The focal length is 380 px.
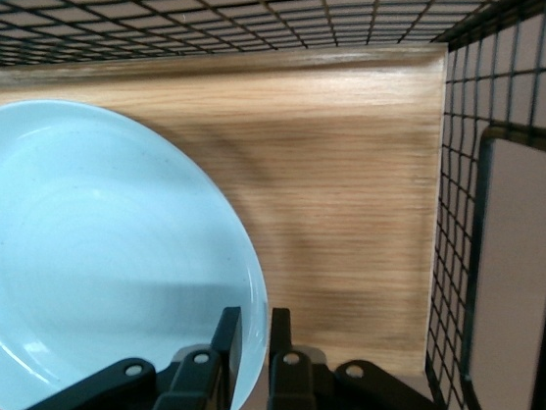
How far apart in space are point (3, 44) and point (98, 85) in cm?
4.0

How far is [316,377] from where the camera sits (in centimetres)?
11.6

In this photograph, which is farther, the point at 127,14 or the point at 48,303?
the point at 48,303

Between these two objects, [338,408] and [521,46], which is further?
[521,46]

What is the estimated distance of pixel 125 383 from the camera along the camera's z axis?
0.352ft

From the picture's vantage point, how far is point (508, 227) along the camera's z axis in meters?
0.309

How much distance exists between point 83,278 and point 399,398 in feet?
0.544

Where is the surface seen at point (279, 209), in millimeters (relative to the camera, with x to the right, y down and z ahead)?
(3, 2, 174)

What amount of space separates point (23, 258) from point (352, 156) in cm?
17.8

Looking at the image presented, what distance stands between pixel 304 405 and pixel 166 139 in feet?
0.416

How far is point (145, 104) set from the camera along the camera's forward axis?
0.172 m

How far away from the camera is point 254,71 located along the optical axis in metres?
0.159

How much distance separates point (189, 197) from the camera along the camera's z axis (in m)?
0.170

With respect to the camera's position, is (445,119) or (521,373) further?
(521,373)

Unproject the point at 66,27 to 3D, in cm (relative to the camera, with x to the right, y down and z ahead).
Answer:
(-6.7, -5.7, 12.2)

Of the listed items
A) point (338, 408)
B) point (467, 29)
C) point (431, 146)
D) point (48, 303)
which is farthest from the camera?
point (48, 303)

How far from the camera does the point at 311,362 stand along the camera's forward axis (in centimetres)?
12.2

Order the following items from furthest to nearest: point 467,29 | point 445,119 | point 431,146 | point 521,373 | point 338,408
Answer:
point 521,373, point 445,119, point 431,146, point 467,29, point 338,408

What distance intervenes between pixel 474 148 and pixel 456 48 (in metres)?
0.108

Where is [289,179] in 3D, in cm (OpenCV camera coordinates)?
(0.8, -1.2, 16.9)

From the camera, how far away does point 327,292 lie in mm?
180

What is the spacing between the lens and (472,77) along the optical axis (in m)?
0.259

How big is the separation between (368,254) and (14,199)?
0.176 m
